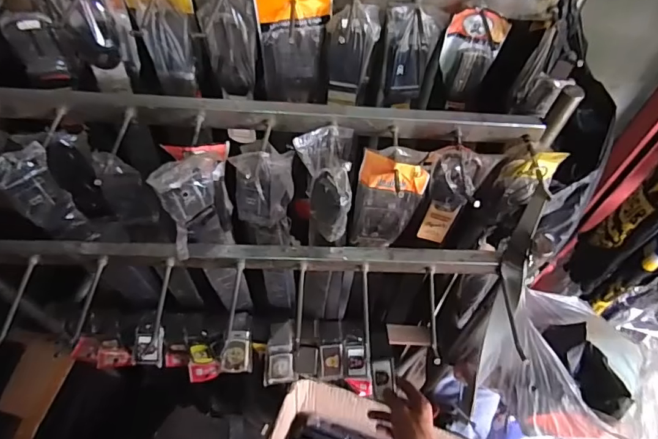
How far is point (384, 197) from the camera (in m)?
0.488
